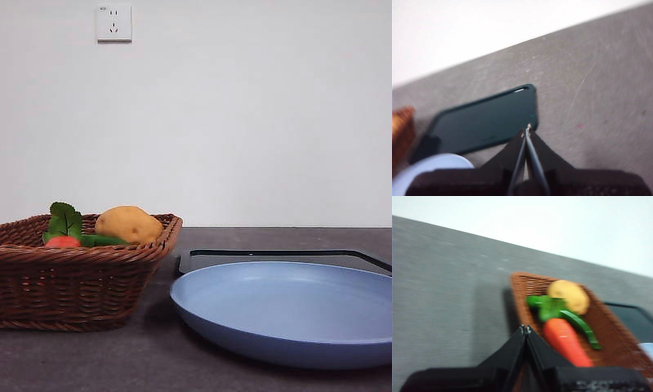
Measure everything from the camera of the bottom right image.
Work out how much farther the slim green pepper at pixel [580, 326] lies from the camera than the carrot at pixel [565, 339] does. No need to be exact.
3 in more distance.
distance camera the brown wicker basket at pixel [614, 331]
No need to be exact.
It's about 13 in away.
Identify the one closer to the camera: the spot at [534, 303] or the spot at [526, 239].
The nearer one is the spot at [534, 303].
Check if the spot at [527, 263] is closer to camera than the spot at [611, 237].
Yes
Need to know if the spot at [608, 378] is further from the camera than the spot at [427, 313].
No
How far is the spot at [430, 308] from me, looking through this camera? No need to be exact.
I'd say 12 in.
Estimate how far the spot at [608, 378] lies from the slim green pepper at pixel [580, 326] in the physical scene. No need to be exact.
Roughly 12 in in a straight line.
